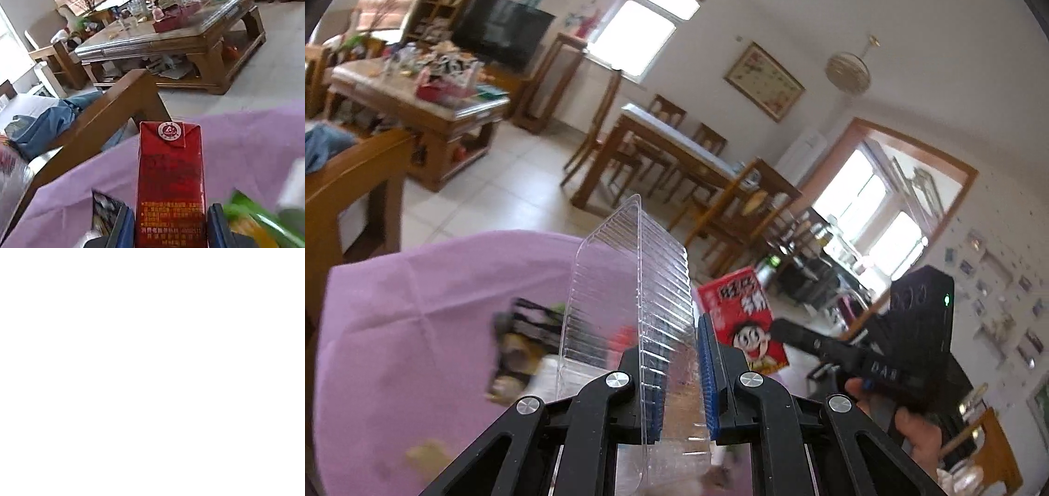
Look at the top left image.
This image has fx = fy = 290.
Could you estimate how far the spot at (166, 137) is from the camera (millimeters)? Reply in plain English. The camera is separated from the spot at (166, 137) by 129 millimeters.
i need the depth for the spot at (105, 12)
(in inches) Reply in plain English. The spot at (105, 12) is at a depth of 126.0 inches.
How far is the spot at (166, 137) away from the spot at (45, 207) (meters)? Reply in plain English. The real-world distance between the spot at (166, 137) and the spot at (45, 207) is approximately 0.372 meters.
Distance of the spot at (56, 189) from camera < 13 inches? no
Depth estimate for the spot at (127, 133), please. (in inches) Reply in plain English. In this image, the depth of the spot at (127, 133) is roughly 45.2 inches.
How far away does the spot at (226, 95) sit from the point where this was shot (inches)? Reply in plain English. From where the picture was taken, the spot at (226, 95) is about 69.6 inches away.
